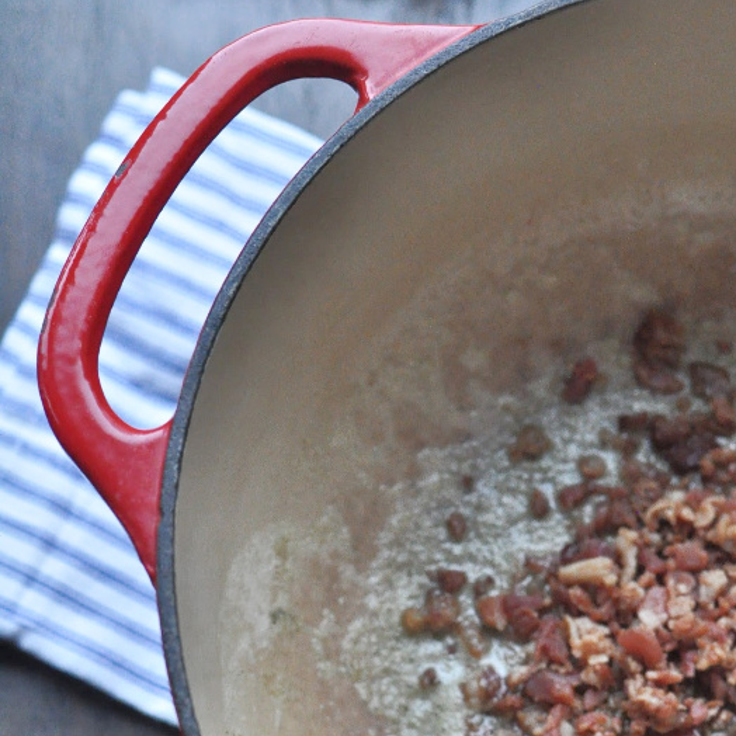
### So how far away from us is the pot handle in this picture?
around 406 mm

